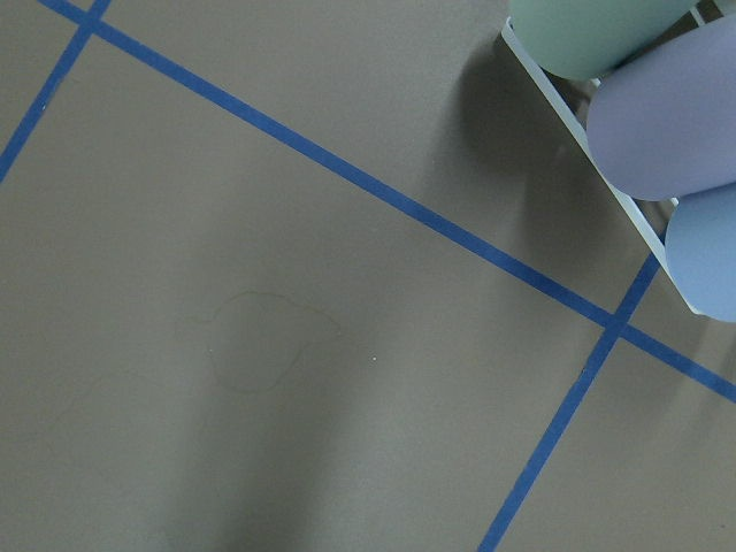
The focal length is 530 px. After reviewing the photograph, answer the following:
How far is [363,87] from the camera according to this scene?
34.7 centimetres

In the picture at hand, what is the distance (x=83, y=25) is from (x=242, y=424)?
11.18 inches

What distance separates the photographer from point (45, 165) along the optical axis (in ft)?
1.146

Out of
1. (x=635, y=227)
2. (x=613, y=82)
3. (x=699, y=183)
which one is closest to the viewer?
(x=699, y=183)

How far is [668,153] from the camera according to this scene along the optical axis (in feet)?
0.804

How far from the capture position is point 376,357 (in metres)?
0.344

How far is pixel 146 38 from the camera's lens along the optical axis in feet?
1.148

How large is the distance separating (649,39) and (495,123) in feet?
0.348

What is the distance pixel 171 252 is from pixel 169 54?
0.429 ft

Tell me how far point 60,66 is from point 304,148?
17.2cm

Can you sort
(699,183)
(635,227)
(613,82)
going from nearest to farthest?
(699,183) → (613,82) → (635,227)

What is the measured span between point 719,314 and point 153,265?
331 mm

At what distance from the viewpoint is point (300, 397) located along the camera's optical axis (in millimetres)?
344

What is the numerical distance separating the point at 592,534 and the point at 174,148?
0.368 meters

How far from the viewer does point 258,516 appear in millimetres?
342

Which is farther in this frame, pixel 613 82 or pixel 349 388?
pixel 349 388

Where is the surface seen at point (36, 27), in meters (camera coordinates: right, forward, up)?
(-0.221, 0.351, 0.165)

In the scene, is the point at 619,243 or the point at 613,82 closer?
the point at 613,82

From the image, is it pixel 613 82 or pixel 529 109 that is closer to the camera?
pixel 613 82

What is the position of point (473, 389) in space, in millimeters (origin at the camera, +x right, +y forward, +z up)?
(68, 342, -74)

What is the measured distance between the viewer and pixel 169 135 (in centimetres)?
34.8

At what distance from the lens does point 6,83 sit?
1.150ft

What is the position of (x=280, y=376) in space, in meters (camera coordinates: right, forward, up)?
(-0.057, 0.344, -0.066)
